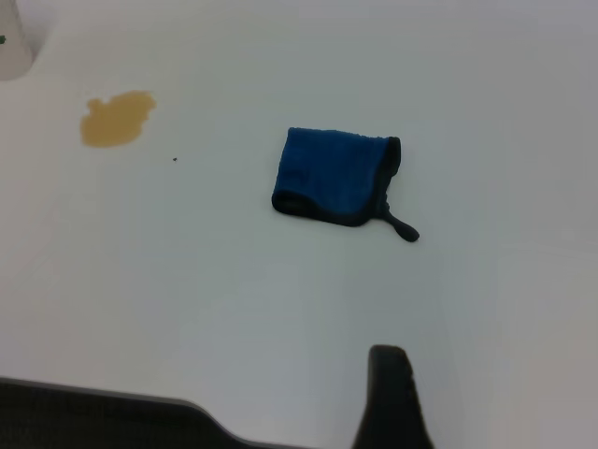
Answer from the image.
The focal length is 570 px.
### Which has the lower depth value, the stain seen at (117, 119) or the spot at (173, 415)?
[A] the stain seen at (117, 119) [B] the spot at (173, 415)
B

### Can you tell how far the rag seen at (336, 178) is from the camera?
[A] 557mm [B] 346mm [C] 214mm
A

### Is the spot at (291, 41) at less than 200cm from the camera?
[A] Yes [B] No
A

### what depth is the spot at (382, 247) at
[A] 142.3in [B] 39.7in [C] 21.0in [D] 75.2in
C

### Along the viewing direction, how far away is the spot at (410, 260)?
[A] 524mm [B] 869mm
A

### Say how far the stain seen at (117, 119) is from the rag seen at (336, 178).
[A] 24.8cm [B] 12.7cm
A

